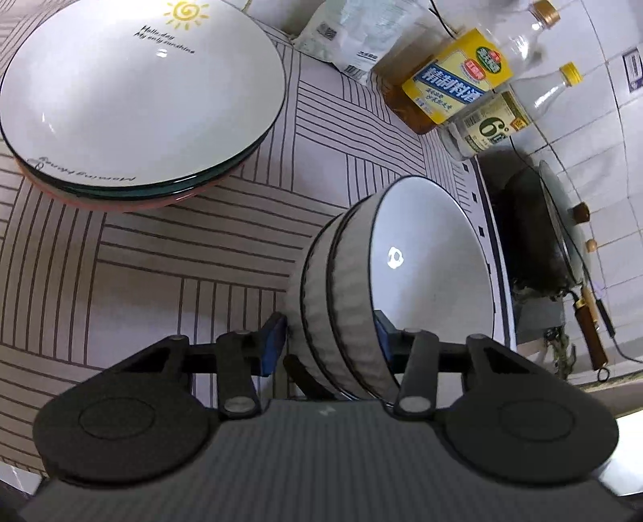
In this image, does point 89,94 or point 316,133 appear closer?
point 89,94

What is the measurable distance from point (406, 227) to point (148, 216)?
0.537ft

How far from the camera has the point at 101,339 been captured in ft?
0.43

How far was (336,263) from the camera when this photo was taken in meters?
0.13

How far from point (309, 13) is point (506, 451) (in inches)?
16.06

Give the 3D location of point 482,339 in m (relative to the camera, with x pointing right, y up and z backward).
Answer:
(0.053, -0.031, -0.087)

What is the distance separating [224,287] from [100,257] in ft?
0.27

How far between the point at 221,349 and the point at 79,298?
0.382ft

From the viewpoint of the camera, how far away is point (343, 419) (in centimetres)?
5.7

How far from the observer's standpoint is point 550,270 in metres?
0.42

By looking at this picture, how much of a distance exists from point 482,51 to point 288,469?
1.251 feet

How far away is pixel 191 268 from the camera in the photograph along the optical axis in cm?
17.4

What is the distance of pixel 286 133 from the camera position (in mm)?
248

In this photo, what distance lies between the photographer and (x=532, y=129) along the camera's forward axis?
1.515 ft

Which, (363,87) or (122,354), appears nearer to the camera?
(122,354)

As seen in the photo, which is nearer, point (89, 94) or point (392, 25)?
point (89, 94)

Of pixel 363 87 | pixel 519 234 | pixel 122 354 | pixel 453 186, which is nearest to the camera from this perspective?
pixel 122 354

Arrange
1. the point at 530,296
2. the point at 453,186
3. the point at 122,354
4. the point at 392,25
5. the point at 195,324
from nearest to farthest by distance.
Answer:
the point at 122,354 → the point at 195,324 → the point at 392,25 → the point at 453,186 → the point at 530,296

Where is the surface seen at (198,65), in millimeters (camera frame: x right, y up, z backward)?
(-95, 139, -184)

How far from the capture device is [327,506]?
3.5cm

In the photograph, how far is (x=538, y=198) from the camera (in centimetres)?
41.5

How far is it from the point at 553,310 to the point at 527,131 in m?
0.61

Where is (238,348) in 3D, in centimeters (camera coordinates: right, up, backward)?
(-2.7, -3.2, -8.9)
